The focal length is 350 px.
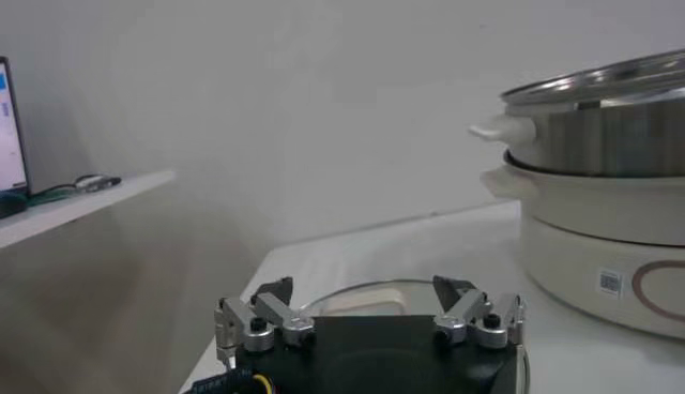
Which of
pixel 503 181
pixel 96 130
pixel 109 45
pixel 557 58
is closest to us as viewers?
pixel 503 181

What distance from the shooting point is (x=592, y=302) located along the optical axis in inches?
12.75

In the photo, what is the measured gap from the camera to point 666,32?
57.9 cm

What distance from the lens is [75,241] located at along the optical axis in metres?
0.791

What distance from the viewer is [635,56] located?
594 millimetres

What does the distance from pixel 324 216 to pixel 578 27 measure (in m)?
0.562

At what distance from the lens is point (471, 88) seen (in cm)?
63.1

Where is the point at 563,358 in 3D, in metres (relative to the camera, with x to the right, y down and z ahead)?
(0.188, 0.136, 0.301)

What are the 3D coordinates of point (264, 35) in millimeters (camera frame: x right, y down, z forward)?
(-147, -299, 636)

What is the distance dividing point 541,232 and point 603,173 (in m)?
0.103

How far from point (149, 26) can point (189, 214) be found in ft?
1.212

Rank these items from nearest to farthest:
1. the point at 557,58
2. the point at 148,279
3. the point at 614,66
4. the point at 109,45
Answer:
the point at 614,66, the point at 557,58, the point at 109,45, the point at 148,279

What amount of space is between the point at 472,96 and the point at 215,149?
502 millimetres

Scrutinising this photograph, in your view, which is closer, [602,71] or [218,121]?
[602,71]

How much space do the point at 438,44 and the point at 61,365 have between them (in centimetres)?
116.7

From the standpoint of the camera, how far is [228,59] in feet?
2.143

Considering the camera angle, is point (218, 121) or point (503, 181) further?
point (218, 121)

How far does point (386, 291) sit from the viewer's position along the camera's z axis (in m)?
0.342

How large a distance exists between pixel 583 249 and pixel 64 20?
907 millimetres

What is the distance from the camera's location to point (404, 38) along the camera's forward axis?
0.618 meters

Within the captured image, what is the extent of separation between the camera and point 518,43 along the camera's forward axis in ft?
1.980

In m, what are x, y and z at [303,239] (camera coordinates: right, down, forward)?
(-0.089, 0.082, 0.741)

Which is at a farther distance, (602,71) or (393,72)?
(393,72)
